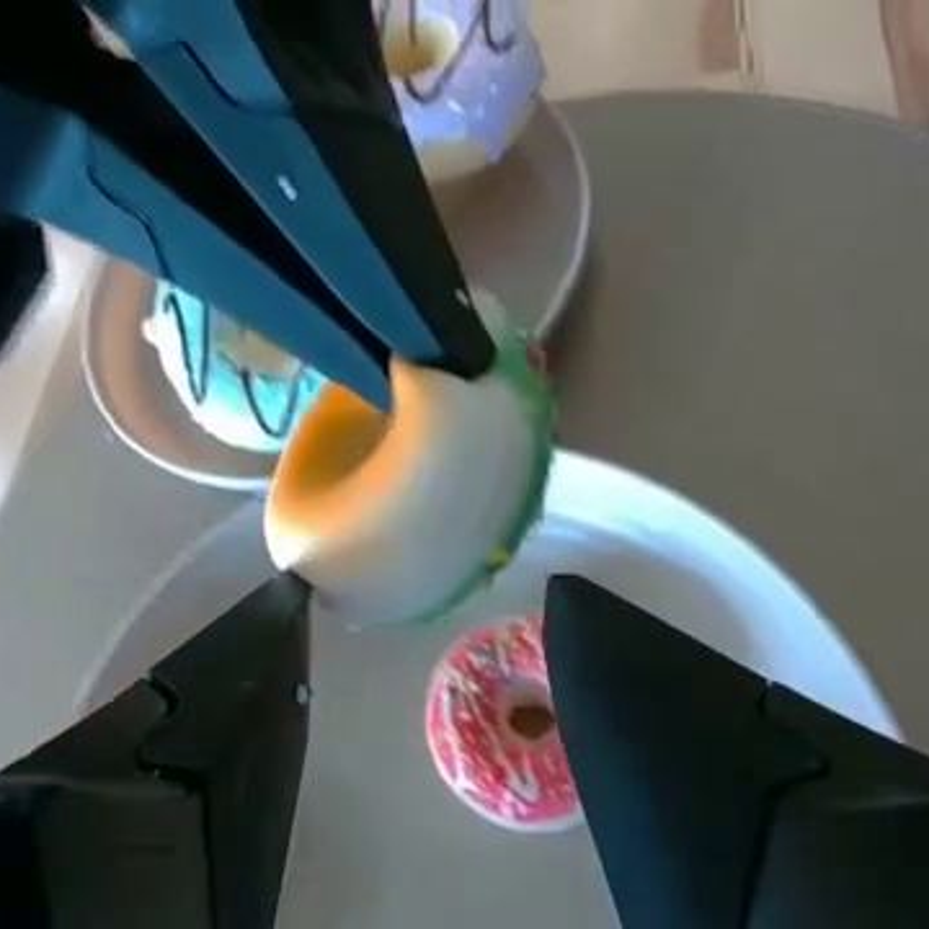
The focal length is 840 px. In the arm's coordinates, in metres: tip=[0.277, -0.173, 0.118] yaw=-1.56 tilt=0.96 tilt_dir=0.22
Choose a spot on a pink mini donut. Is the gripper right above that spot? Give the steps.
Pink mini donut: at (504, 723)
Where the gripper would land: (444, 618)
Error right in the picture ≈ -0.005 m, after correcting for the viewing angle (in raw pixels, the point is right of the landing spot)
Error up in the picture ≈ 0.013 m, after correcting for the viewing angle (in raw pixels, the point is below the landing spot)
Picture right, in the arm's axes = (cos(yaw), sin(yaw)) = (cos(-1.56), sin(-1.56)) = (0.011, -1.000)
Picture up, in the arm's axes = (-sin(yaw), cos(yaw)) = (1.000, 0.011)
Move = error right × picture right + error up × picture up = -0.005 × (0.011, -1.000) + 0.013 × (1.000, 0.011) = (0.013, 0.005) m
Goal = tip + move = (0.277, -0.173) + (0.013, 0.005) = (0.290, -0.168) m
Length of the move = √(0.013² + 0.005²) = 0.014 m
Lined up (within 0.02 m)? 0.014 < 0.02, so yes
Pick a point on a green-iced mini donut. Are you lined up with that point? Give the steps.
Green-iced mini donut: at (414, 491)
Where the gripper would land: (444, 618)
Error right in the picture ≈ 0.001 m
Error up in the picture ≈ 0.007 m
Picture right, in the arm's axes = (cos(yaw), sin(yaw)) = (cos(-1.56), sin(-1.56)) = (0.011, -1.000)
Picture up, in the arm's axes = (-sin(yaw), cos(yaw)) = (1.000, 0.011)
Move = error right × picture right + error up × picture up = 0.001 × (0.011, -1.000) + 0.007 × (1.000, 0.011) = (0.007, -0.001) m
Goal = tip + move = (0.277, -0.173) + (0.007, -0.001) = (0.284, -0.174) m
Length of the move = √(0.007² + (-0.001)²) = 0.007 m
Lined up (within 0.02 m)? 0.007 < 0.02, so yes
